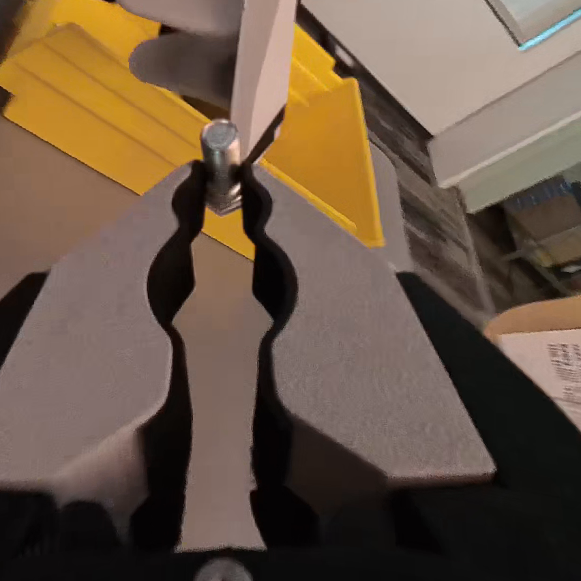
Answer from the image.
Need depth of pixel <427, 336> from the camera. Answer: 87 mm.
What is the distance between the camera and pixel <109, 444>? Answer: 68 mm.
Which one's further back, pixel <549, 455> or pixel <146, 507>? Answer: Pixel <146, 507>.
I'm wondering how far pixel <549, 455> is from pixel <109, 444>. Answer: 53 mm.
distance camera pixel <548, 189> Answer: 3629 mm.
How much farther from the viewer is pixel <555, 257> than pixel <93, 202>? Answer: 3385 mm.
